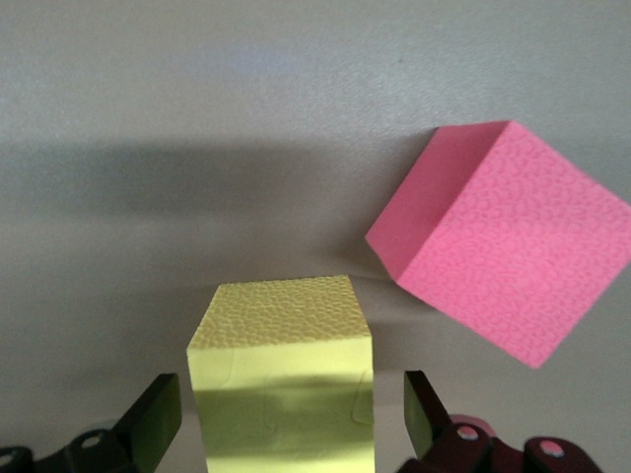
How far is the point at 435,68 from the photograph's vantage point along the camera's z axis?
157mm

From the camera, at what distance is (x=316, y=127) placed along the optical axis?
16.2 cm

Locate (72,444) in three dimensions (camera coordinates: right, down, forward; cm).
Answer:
(-6.6, 5.6, 10.1)

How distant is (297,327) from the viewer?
5.26 inches

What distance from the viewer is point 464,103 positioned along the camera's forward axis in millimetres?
161

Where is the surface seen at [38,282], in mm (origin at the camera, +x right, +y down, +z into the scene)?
(-129, 20, 174)

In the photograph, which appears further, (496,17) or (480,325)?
(496,17)

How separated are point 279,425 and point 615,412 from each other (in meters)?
0.193

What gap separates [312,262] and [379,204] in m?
0.040

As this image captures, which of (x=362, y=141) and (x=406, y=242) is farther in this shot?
(x=362, y=141)

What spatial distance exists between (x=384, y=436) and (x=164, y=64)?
20.8cm

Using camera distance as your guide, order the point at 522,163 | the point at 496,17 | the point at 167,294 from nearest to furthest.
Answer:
the point at 522,163 → the point at 496,17 → the point at 167,294

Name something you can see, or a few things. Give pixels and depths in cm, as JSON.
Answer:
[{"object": "yellow block", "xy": [281, 380], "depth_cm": 12.5}, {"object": "pink block", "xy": [503, 241], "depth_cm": 11.5}]

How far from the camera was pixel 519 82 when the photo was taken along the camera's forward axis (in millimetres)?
160

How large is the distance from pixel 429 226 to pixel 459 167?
0.022 metres

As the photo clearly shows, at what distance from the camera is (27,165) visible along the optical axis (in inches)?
6.34

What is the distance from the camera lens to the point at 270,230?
0.566 feet

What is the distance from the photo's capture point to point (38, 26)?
148mm
